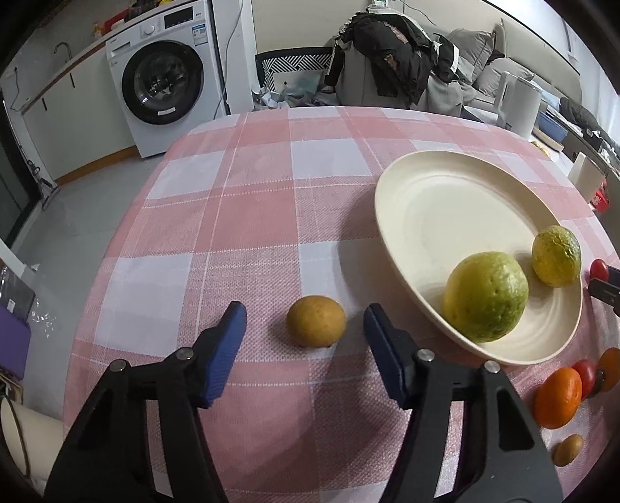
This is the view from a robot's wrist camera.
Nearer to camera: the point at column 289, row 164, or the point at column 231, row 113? point at column 289, row 164
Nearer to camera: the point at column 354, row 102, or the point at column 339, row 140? point at column 339, row 140
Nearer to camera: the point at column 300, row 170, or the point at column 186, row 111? point at column 300, row 170
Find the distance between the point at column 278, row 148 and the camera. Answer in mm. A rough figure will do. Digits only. 239
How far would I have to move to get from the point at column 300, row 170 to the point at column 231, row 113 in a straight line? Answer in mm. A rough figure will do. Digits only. 1159
